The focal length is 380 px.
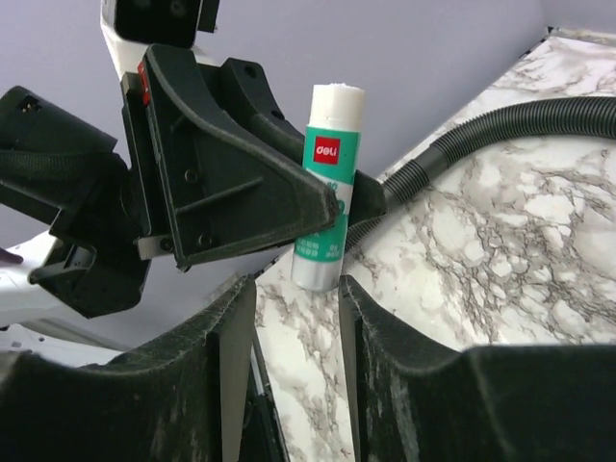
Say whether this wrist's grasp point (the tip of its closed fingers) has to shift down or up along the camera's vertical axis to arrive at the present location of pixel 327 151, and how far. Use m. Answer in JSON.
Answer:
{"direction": "up", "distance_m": 0.046}

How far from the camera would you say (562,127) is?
49.6cm

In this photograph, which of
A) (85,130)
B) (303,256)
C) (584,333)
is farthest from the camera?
(584,333)

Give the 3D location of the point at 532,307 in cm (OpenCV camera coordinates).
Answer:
(24.5, 8.1, 41.3)

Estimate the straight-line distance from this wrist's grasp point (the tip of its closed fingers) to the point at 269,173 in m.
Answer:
0.04

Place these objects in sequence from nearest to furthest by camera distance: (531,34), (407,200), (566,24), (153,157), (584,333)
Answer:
(153,157)
(584,333)
(407,200)
(566,24)
(531,34)

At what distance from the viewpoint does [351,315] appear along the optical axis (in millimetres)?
100

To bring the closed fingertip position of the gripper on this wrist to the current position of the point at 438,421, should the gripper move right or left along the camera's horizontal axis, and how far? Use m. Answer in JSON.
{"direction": "right", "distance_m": 0.020}

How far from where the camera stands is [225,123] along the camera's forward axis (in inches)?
6.02

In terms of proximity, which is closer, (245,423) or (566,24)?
(245,423)

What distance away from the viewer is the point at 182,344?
82 millimetres

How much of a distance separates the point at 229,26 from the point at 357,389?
1.857ft

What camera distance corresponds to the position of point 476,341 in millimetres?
428

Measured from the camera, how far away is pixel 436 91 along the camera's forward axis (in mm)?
685

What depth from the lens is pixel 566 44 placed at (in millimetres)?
605

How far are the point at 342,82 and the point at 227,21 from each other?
200mm

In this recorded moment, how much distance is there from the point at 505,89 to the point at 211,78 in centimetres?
59.9

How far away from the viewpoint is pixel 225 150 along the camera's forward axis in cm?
15.4

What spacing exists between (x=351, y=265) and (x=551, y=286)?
28.0 cm

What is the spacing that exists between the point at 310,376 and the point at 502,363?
1.768 feet

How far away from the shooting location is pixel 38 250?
0.968ft

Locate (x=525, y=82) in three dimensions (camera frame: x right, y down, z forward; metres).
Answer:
(0.350, -0.248, 0.611)

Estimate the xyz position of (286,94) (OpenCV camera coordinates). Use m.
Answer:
(-0.040, -0.223, 0.605)

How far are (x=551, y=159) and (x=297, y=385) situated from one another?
18.43 inches

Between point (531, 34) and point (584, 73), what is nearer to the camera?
point (584, 73)

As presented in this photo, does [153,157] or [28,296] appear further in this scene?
[28,296]

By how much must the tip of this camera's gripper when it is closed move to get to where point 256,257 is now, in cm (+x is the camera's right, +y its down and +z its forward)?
(-10.6, 2.9, 62.4)
